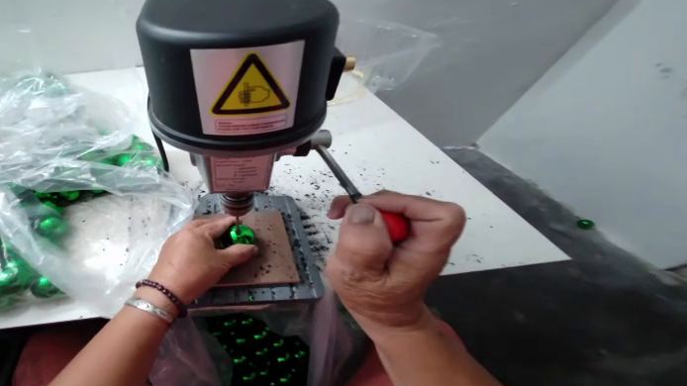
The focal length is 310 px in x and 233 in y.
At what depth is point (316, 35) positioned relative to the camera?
118mm

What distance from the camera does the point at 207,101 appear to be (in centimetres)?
10.7

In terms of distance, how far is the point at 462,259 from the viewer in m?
0.46

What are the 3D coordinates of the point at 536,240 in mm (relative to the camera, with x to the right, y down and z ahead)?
(215, 71, 513)

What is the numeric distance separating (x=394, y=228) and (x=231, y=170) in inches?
3.97

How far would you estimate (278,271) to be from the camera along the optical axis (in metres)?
0.34

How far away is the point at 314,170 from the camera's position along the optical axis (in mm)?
511

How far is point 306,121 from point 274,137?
1.9 centimetres

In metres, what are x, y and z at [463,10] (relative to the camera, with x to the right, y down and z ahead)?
(0.305, -0.648, 0.964)

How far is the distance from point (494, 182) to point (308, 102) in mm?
1635

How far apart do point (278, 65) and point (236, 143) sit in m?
0.05

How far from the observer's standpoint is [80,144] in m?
0.26

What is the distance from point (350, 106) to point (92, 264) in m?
0.59

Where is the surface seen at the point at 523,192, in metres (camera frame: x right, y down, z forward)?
(0.666, -0.016, 1.642)

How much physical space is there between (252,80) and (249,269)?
0.932 feet

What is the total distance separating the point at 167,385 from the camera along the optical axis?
35.1 centimetres

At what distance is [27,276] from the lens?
24.1 cm

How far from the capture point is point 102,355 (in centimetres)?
18.8
